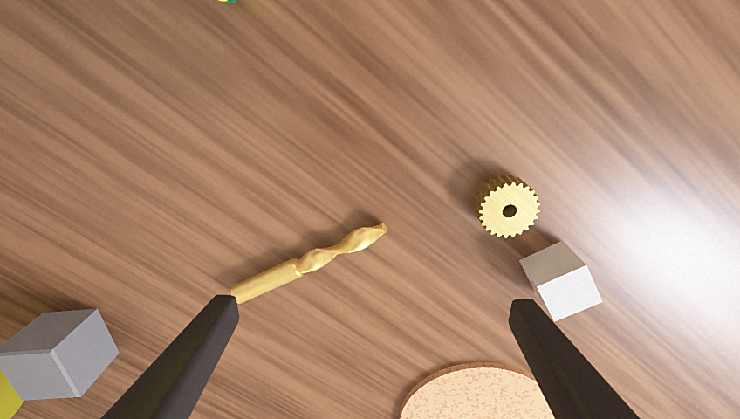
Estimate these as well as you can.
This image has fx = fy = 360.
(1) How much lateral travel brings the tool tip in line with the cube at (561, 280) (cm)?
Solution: 8.1 to the right
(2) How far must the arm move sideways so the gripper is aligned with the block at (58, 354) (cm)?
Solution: 14.8 to the left
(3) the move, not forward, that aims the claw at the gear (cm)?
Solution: 5.4 to the right / 1.1 up
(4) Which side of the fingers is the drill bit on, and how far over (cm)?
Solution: 3.3 to the left
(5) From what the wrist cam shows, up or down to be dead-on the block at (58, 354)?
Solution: down
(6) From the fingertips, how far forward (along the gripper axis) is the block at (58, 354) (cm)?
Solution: 4.4
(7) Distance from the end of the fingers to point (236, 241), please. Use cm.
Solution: 10.1
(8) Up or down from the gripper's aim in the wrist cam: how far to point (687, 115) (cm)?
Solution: 4.3 up
